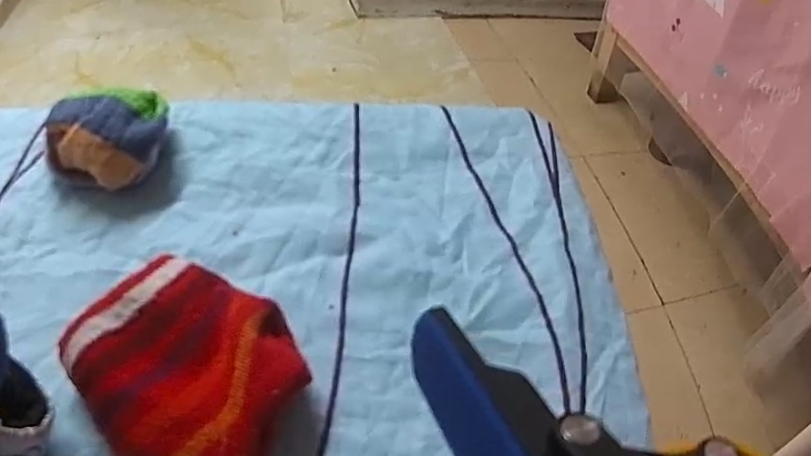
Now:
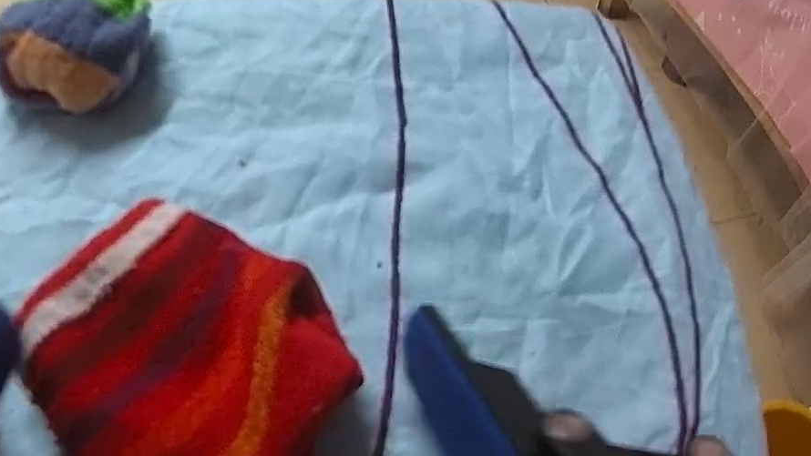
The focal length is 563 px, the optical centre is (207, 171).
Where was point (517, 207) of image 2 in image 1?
[438, 267]
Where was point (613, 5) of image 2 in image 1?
[601, 90]
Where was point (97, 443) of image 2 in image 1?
[127, 412]
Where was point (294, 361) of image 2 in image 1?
[262, 361]
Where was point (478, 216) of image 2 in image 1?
[407, 273]
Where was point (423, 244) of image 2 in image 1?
[364, 292]
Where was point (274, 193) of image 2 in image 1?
[257, 255]
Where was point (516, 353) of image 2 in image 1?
hidden
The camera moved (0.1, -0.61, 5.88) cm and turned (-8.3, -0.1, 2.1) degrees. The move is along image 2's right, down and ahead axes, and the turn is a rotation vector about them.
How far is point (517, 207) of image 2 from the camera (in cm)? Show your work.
Match in image 1: (438, 267)
Lens distortion: too large to triangulate
Depth ≈ 14.1 cm
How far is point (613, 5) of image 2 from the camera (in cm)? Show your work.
Match in image 1: (601, 90)
Lens distortion: too large to triangulate
Depth ≈ 126.8 cm
